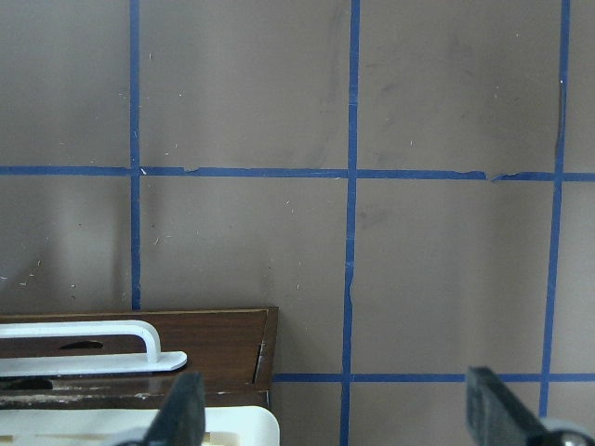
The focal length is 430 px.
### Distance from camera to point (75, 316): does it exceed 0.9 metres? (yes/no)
no

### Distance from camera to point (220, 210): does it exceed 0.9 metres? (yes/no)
no

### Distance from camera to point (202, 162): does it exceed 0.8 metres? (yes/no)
no

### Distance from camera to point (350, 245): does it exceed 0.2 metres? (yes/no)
yes

